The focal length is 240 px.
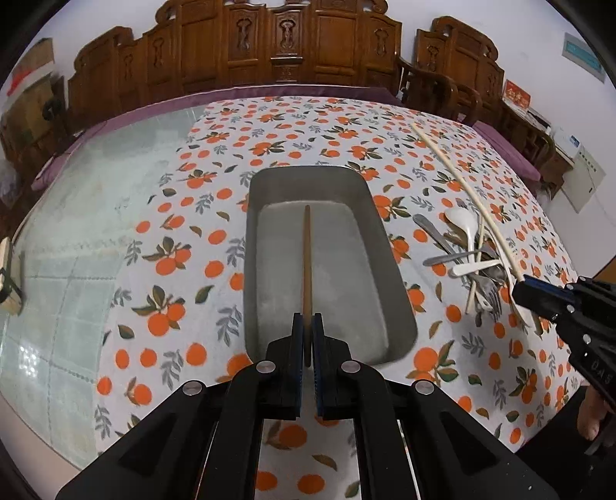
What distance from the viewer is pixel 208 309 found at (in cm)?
20.8

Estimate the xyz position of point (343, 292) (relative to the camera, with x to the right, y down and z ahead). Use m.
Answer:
(0.035, 0.029, 0.225)

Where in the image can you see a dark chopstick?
(307, 265)

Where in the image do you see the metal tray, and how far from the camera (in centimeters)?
[374,253], 22.9 centimeters

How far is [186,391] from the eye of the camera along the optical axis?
0.064 metres

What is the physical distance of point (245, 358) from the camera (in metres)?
0.186

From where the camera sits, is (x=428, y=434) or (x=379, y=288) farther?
(x=379, y=288)

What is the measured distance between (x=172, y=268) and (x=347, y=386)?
226mm

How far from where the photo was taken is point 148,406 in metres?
0.148

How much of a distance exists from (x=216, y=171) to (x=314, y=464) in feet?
1.245

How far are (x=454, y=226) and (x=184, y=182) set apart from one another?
15.76 inches

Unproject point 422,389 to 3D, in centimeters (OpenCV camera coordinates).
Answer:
(3.9, 4.3, 6.4)

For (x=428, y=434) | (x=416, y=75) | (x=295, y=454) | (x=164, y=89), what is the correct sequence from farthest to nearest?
(x=164, y=89) > (x=416, y=75) > (x=295, y=454) > (x=428, y=434)

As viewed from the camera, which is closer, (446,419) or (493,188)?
(446,419)

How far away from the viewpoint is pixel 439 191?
0.328 metres

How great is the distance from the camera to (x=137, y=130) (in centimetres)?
44.0

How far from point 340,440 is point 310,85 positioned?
1.242 meters

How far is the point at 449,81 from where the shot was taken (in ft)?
1.751

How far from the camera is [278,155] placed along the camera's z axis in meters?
0.349
